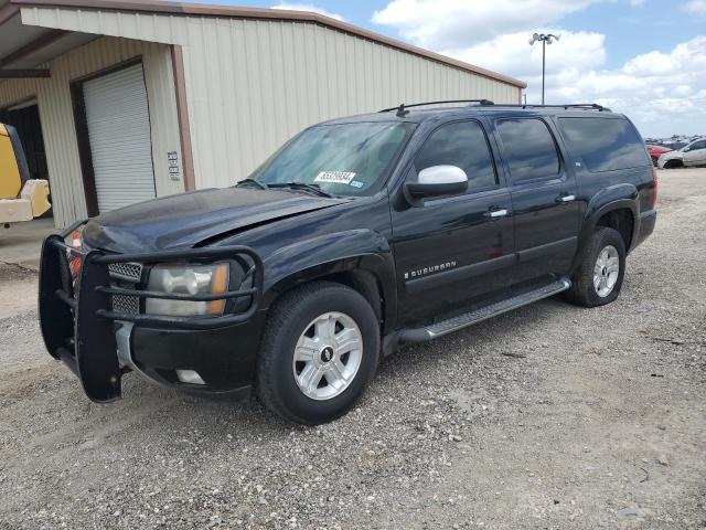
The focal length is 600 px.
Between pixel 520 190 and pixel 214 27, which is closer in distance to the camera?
pixel 520 190

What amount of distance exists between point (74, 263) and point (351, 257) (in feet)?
5.46

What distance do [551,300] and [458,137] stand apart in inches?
90.0

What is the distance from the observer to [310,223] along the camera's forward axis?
131 inches

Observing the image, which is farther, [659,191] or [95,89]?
[659,191]

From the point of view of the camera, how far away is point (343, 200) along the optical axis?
11.9ft

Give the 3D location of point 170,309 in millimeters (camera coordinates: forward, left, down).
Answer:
(3004, 910, 223)

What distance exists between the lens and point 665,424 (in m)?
3.36

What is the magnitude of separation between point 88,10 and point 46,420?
6.27 meters

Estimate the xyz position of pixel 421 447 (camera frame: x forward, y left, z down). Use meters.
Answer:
(3.20, -0.37, 0.97)

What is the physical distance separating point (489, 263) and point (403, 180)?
38.4 inches

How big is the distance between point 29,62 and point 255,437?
1207 centimetres

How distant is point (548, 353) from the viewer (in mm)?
4496

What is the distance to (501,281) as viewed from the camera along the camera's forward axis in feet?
14.7

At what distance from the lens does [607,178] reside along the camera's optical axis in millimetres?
5387

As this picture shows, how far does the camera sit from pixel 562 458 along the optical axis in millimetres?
3051

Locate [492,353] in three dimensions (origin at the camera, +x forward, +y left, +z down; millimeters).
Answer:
(4508, -1044, 664)

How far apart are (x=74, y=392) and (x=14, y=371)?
85cm

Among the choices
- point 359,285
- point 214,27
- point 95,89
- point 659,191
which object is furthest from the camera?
point 659,191

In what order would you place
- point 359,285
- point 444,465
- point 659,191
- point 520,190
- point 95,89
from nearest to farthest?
1. point 444,465
2. point 359,285
3. point 520,190
4. point 95,89
5. point 659,191

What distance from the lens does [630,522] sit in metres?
2.54

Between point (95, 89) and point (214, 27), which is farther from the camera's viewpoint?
point (95, 89)

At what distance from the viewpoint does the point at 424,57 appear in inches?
508
